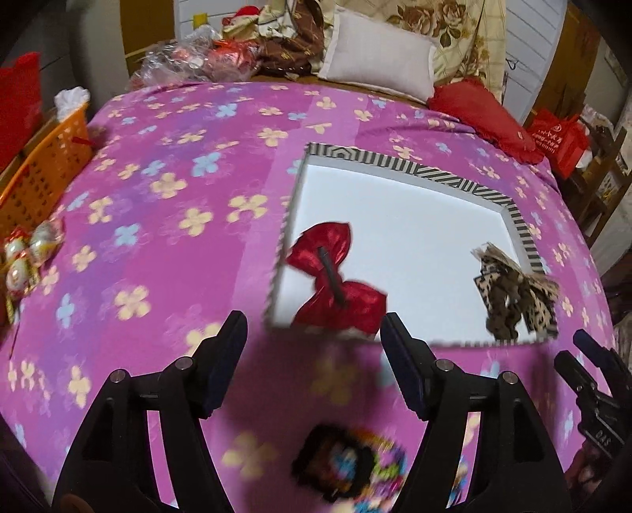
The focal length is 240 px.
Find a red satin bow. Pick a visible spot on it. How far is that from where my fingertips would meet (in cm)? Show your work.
Where the fingertips would meet: pixel (312, 321), depth ≈ 13.1 cm
Red satin bow: pixel (363, 309), depth ≈ 19.3 cm
Ahead = object depth - fingertip depth = 19.3 - 13.1 = 6.2 cm
Right of the fingertips ≈ 4.1 cm
Down from the fingertips ≈ 0.7 cm
Straight-line distance = √(ahead² + right² + down²) = √(6.2² + 4.1² + 0.7²) = 7.5 cm
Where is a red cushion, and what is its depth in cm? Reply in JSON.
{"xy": [466, 100], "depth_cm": 53.4}
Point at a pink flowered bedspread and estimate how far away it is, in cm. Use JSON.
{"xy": [174, 214], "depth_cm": 24.5}
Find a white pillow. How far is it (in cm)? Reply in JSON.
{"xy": [371, 54], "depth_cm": 58.6}
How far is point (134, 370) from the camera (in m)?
0.152
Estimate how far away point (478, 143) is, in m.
0.465
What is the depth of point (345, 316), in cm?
18.7
